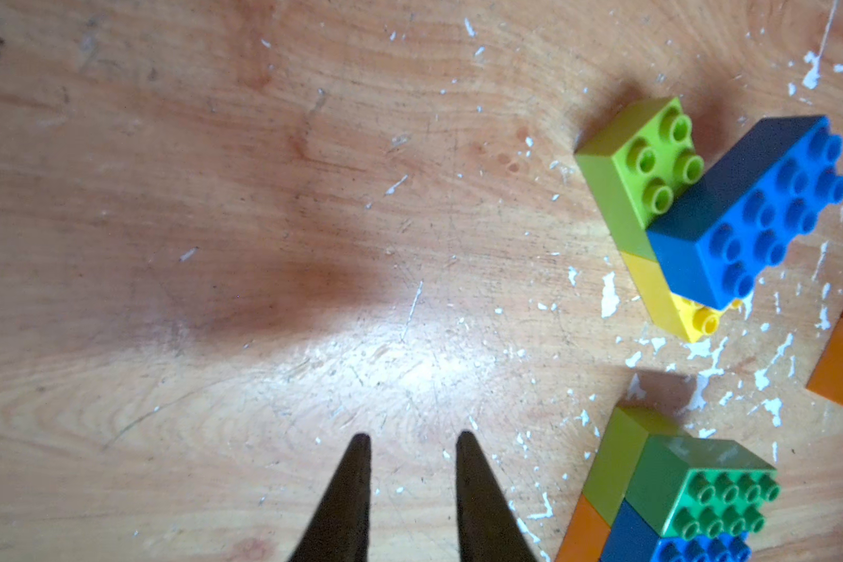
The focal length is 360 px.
if the hand moves 4 cm straight ahead, does it still fall short of the lime brick @ (x=639, y=162)
Reply YES or NO. YES.
The lime brick @ (x=639, y=162): left or right of the hand? Reply in plain English. Relative to the end effector, the lime brick @ (x=639, y=162) falls on the right.
Find the gripper-frame vertical offset from the pointing axis to the lime brick @ (x=639, y=162). Reply in plain English. The vertical component of the lime brick @ (x=639, y=162)'s offset from the gripper axis, in the wrist image, is 5.8 cm up.
